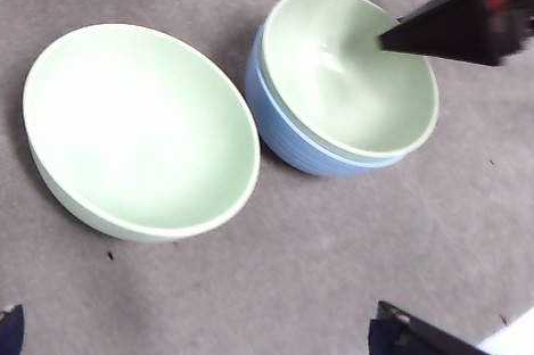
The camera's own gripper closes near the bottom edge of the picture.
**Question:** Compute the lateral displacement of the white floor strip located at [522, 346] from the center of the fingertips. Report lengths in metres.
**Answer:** 0.272 metres right, more or less.

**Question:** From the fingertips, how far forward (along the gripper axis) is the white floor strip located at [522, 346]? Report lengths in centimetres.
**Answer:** Around 26.9 centimetres forward.

